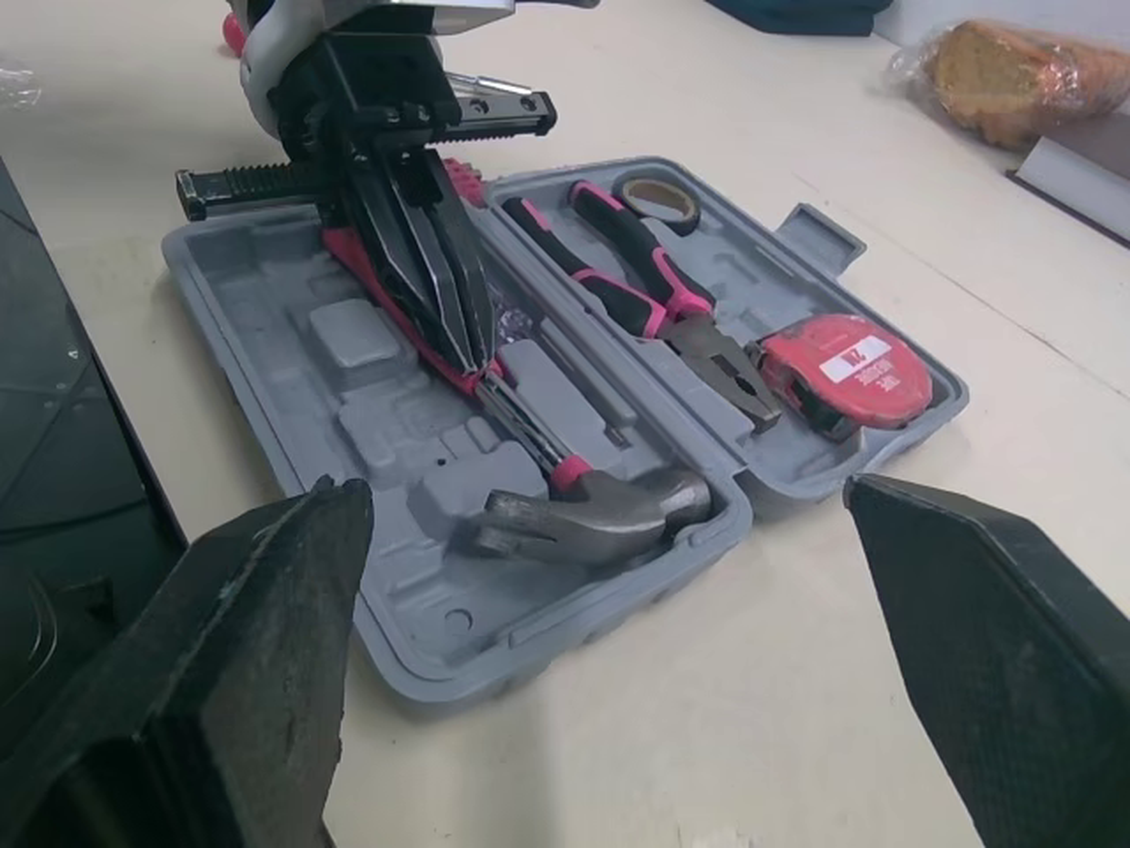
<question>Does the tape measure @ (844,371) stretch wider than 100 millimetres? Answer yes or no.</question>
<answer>no</answer>
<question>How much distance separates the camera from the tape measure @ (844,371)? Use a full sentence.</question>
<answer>The estimated depth of the tape measure @ (844,371) from the camera is 0.271 metres.</answer>
